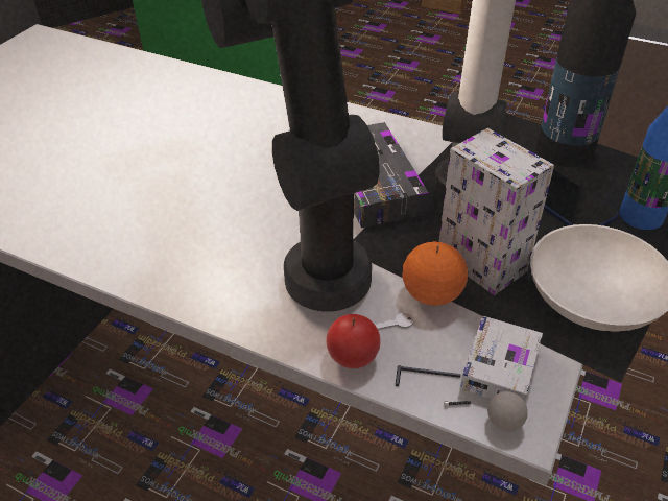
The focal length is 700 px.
measured depth of the box at (494, 207): 80.1 centimeters
the bowl at (601, 277) observed depth: 89.2 centimeters
estimated depth of the hex key at (422, 371): 79.0 centimeters
